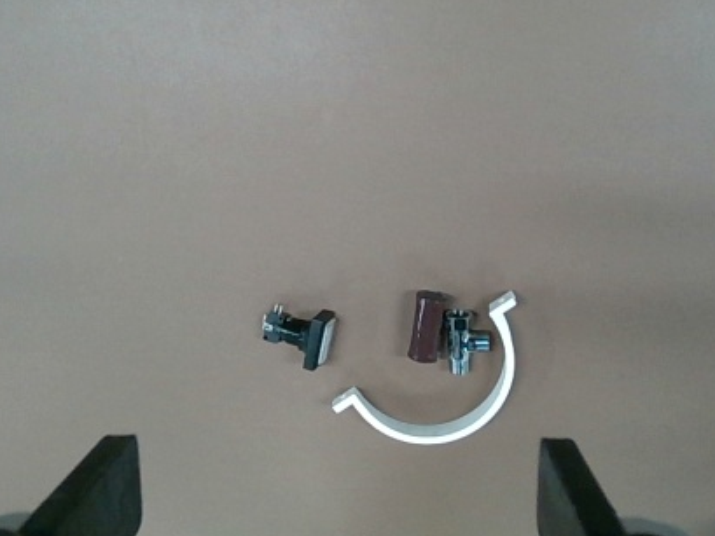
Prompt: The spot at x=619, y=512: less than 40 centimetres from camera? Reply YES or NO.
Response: NO.

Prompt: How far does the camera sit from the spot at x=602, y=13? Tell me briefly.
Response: Somewhere near 55.2 centimetres.

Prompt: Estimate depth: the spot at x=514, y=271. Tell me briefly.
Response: 61.6 centimetres or so.

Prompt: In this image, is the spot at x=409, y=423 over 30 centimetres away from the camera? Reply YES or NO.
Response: YES.

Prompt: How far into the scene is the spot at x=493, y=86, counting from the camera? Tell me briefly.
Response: Estimated at 57.7 centimetres.

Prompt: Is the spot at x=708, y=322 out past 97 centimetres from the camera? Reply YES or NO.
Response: NO.

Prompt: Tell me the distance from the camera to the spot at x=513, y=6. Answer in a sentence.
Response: It's roughly 55.8 centimetres from the lens.

